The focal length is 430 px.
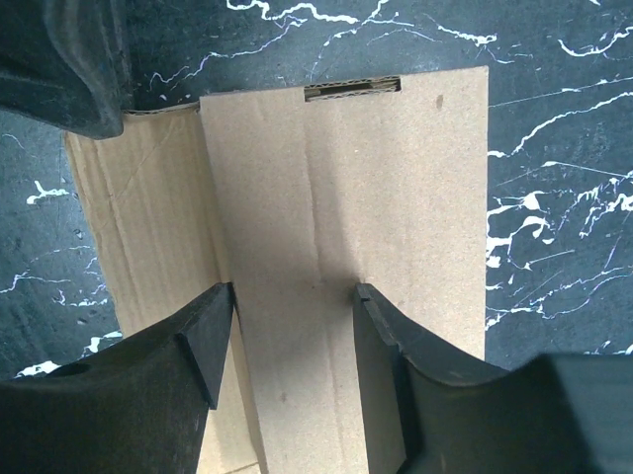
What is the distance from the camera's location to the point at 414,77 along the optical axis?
131 millimetres

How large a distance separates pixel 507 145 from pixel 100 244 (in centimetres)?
18.1

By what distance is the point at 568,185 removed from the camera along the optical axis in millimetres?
210

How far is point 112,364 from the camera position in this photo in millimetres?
76

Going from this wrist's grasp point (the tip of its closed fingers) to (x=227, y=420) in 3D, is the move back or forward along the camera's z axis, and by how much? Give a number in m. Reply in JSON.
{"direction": "forward", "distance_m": 0.045}

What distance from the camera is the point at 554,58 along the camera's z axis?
0.627ft

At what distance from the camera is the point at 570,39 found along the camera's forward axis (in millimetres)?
190

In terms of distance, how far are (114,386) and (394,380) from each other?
4.6 cm

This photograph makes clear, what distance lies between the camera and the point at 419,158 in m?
0.14

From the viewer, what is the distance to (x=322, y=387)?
0.513 feet

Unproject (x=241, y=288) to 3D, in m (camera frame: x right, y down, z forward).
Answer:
(-0.024, 0.017, 0.140)

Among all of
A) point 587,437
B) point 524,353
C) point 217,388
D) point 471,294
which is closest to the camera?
point 587,437

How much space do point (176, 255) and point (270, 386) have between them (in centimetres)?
6.4

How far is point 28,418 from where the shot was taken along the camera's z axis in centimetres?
4.5

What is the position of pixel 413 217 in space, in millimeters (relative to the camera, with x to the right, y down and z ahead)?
(33, -6, 145)

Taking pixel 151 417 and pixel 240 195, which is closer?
pixel 151 417

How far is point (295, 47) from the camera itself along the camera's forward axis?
0.17 metres

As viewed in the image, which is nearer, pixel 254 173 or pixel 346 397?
pixel 254 173

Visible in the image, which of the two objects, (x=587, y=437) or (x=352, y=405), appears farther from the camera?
(x=352, y=405)

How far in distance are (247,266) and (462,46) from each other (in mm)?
131

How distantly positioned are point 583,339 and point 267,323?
0.19 m

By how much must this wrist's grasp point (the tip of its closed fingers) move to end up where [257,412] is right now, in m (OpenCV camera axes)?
(-0.012, 0.045, 0.006)

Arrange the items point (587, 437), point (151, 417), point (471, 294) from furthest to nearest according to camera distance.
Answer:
point (471, 294) > point (151, 417) > point (587, 437)

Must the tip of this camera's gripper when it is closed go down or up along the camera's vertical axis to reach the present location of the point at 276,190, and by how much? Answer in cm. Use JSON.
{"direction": "up", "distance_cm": 3.4}

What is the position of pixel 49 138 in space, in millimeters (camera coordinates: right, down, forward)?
(-103, -38, 163)

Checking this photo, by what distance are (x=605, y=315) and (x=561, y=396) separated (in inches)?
9.92

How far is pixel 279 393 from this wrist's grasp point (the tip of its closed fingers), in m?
0.04
